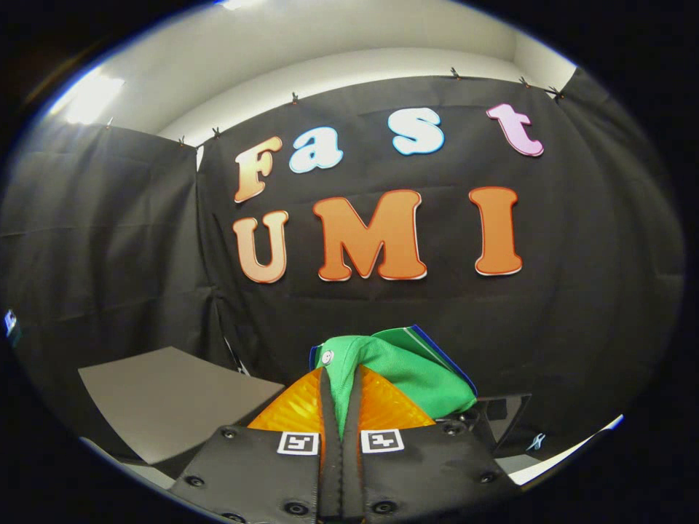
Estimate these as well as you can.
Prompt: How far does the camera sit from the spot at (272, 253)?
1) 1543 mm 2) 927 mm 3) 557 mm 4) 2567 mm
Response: 2) 927 mm

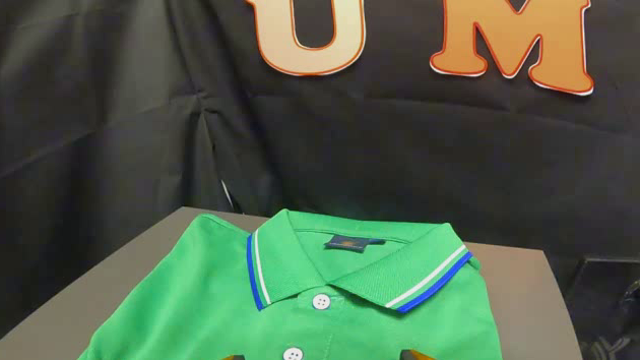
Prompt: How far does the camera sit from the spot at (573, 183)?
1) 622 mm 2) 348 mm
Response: 1) 622 mm

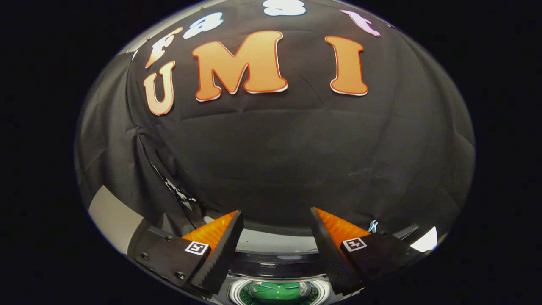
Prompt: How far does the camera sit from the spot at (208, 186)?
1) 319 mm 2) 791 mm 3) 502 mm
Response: 2) 791 mm

